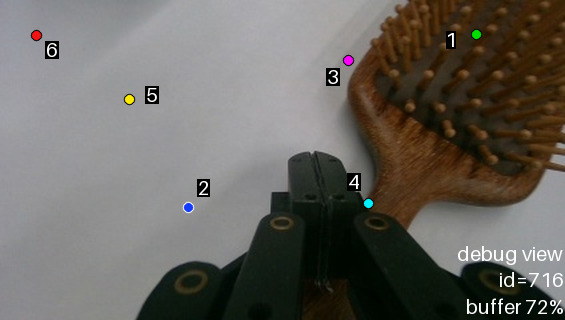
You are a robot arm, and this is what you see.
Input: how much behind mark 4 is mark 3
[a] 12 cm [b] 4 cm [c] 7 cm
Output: [b]
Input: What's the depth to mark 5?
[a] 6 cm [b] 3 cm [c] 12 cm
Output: [c]
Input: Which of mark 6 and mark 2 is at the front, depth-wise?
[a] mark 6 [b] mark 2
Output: [b]
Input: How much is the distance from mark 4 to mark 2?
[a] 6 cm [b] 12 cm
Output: [a]
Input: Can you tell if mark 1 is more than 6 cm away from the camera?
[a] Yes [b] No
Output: [a]
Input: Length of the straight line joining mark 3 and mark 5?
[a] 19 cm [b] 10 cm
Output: [b]
